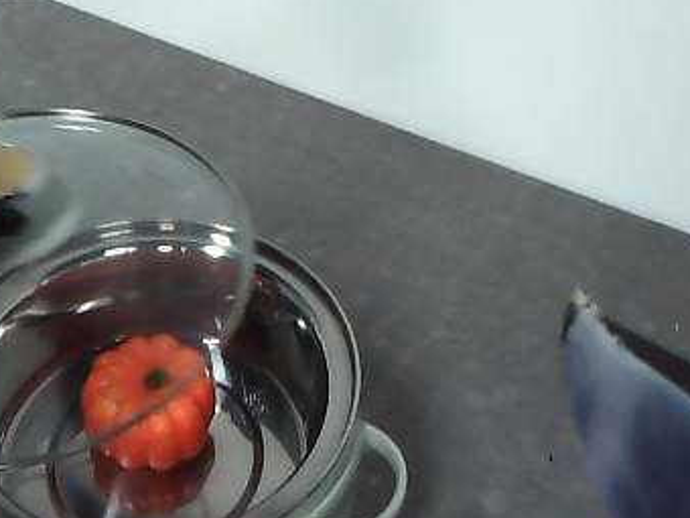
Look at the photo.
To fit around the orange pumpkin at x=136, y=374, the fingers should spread 7.8 cm.
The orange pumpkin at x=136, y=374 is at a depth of 54.3 cm.
